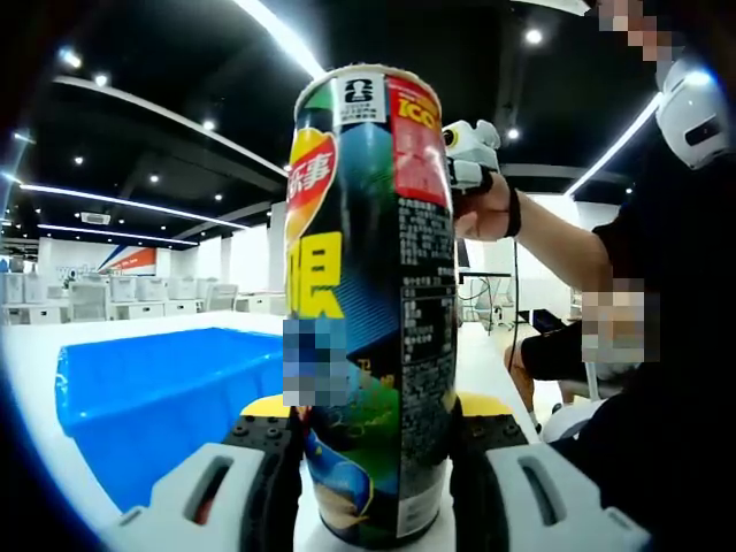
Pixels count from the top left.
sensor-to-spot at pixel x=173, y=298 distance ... 181.4 cm
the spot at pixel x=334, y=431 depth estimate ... 6.4 cm
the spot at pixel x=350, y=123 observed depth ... 6.5 cm
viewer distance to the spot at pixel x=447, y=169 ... 8.0 cm
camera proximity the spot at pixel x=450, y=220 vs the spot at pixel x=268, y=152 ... the spot at pixel x=450, y=220
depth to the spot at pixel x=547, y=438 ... 24.1 cm
